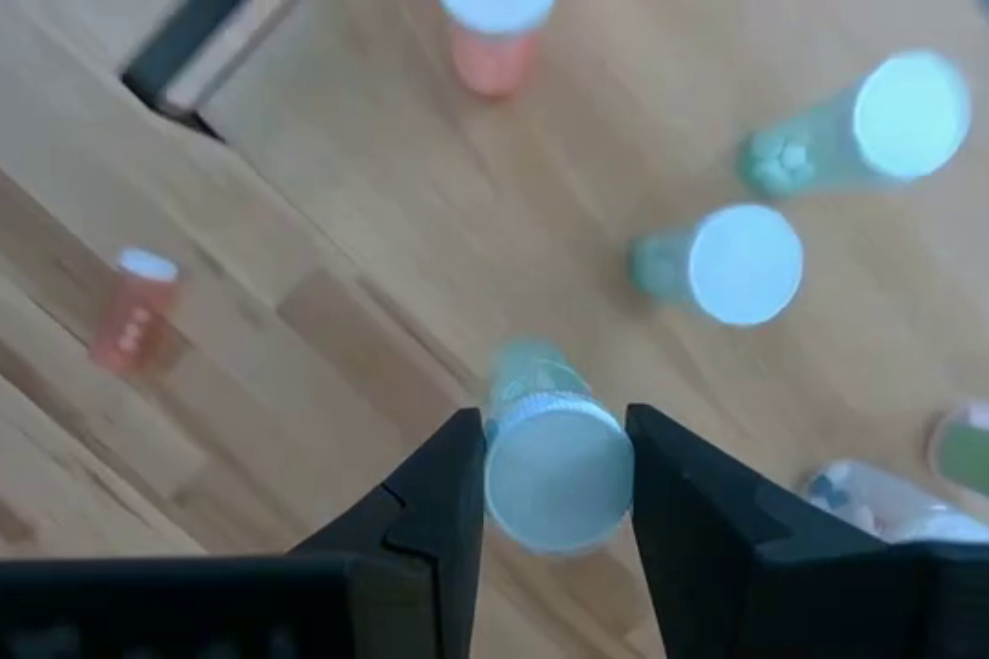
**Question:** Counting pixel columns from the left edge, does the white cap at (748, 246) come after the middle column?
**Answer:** Yes.

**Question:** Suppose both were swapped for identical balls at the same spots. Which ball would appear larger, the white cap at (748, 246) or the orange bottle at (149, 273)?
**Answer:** The white cap.

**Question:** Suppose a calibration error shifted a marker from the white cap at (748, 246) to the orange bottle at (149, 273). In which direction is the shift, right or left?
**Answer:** Left.

